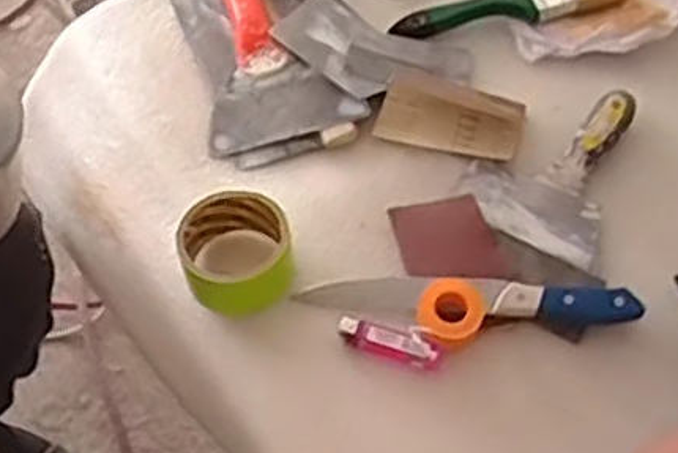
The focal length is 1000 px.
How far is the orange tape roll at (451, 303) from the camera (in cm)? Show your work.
Opposite edges: (416, 311), (486, 311)
True size ≈ 5.3 cm
Size in the image = 486 − 416 = 70 px
Distance from the camera = focal length × true size / size in the image = 1000 × 5.3 / 70 = 75.7 cm
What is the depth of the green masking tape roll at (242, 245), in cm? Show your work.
Opposite edges: (235, 189), (235, 317)
True size ≈ 9.9 cm
Size in the image = 317 − 189 = 128 px
Distance from the camera = focal length × true size / size in the image = 1000 × 9.9 / 128 = 77.3 cm
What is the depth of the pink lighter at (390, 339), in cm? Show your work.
Opposite edges: (337, 325), (442, 357)
True size ≈ 8.2 cm
Size in the image = √((442 − 337)² + (357 − 325)²) = 110 px
Distance from the camera = focal length × true size / size in the image = 1000 × 8.2 / 110 = 74.5 cm
